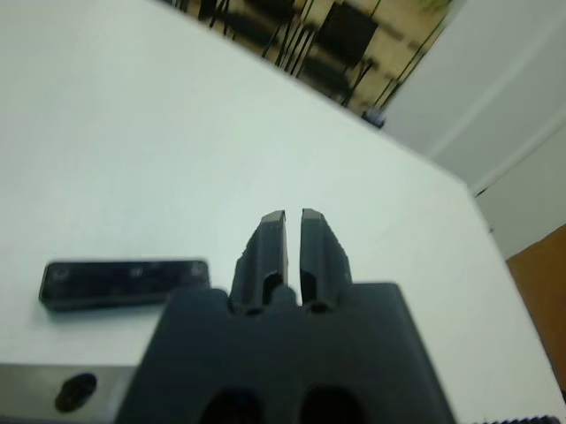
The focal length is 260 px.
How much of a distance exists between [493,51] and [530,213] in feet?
4.21

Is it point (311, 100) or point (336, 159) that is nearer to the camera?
point (336, 159)

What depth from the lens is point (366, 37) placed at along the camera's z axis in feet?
7.06

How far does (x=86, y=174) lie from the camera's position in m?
0.21

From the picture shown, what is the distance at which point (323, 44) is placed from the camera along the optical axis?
7.303 feet

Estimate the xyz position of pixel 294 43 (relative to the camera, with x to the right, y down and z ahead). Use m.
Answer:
(0.026, -1.620, 2.313)

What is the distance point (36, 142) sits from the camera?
8.19 inches

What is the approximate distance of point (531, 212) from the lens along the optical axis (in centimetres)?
204.1

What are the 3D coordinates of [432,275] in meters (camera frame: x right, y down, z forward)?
(0.186, 0.064, 0.348)

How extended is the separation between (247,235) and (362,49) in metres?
2.55

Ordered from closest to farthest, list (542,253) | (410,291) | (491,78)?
1. (410,291)
2. (542,253)
3. (491,78)

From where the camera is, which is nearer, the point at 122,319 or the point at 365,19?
the point at 122,319

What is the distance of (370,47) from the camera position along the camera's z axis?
2308 millimetres

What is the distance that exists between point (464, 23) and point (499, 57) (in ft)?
1.22

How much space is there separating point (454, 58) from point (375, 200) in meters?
2.44

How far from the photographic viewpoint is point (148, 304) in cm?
16.7

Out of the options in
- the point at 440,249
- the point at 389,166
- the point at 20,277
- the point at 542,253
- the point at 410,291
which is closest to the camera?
the point at 20,277

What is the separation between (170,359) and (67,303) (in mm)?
140

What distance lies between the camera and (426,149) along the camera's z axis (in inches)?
100.31

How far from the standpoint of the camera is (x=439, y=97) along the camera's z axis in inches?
89.72

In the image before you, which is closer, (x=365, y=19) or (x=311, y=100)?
(x=311, y=100)

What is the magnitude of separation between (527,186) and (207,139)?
9.079ft

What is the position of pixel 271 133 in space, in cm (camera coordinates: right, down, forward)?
(-3.0, -14.0, 39.4)
